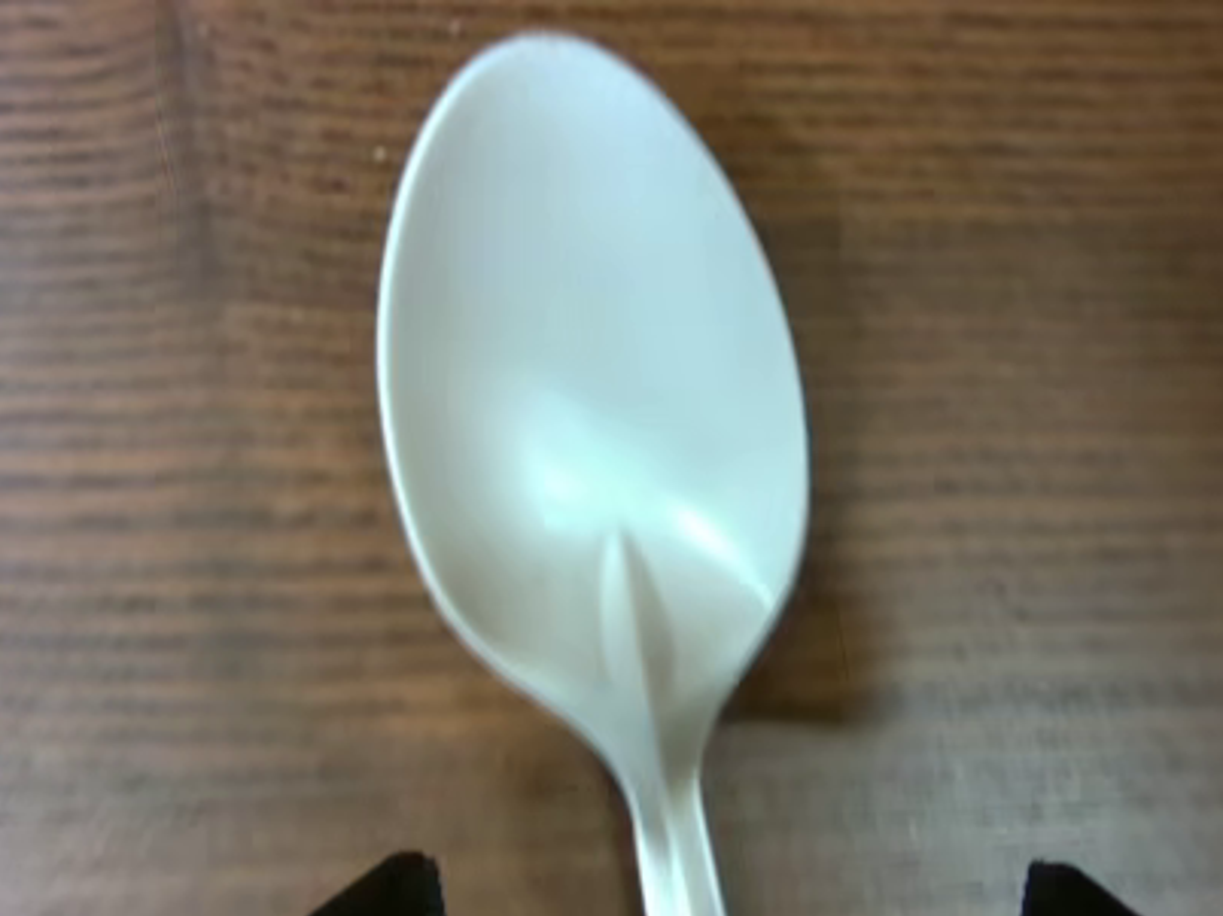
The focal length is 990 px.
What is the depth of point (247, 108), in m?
0.09
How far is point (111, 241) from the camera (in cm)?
8.6
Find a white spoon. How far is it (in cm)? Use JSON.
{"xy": [594, 421], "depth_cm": 8.8}
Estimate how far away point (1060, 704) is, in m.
0.12
